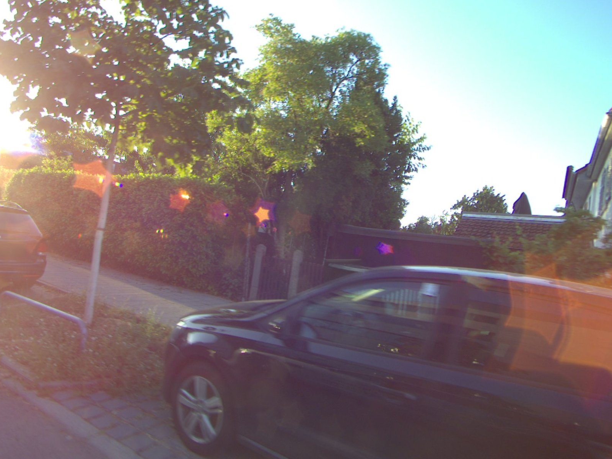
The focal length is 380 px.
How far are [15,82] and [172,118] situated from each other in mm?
1746

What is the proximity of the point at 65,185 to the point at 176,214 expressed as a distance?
550 cm

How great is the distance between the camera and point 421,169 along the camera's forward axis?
13162mm

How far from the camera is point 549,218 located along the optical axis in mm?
15027

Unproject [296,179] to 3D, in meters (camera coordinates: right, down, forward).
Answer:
(-0.24, -1.22, 9.51)

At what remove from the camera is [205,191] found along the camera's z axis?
27.8 feet

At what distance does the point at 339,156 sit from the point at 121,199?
578 centimetres

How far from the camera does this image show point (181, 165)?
4.84 m

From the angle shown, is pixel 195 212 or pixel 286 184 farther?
pixel 286 184

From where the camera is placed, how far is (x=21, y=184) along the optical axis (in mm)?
13719

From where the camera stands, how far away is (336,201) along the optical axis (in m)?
10.5

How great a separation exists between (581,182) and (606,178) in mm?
3368

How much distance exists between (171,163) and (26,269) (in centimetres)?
311

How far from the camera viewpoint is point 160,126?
14.7ft

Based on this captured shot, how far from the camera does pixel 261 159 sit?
955 centimetres

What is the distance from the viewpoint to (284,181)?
989cm

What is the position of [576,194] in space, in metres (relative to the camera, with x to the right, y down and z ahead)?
(12.00, -1.47, 16.82)

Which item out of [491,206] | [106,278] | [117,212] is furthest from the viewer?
[491,206]

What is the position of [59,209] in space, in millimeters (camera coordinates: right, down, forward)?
(-7645, -597, 11706)

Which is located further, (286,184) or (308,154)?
(286,184)

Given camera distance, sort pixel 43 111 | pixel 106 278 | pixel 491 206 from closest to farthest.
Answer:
pixel 43 111 < pixel 106 278 < pixel 491 206

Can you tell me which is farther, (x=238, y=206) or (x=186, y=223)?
(x=238, y=206)

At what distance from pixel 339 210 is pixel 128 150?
5.80 metres
